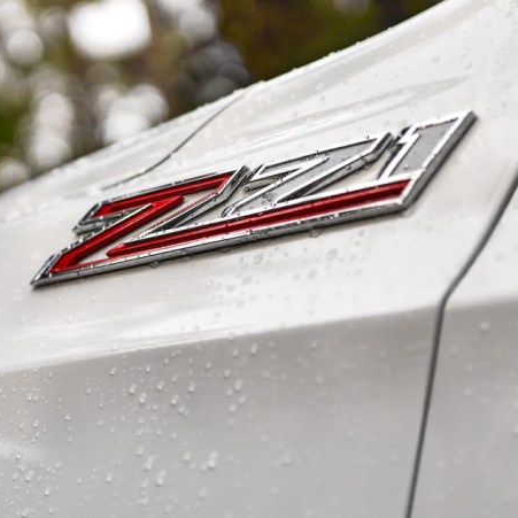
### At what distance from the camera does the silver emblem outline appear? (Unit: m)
0.510 m.

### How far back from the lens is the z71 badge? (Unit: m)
0.495 m.

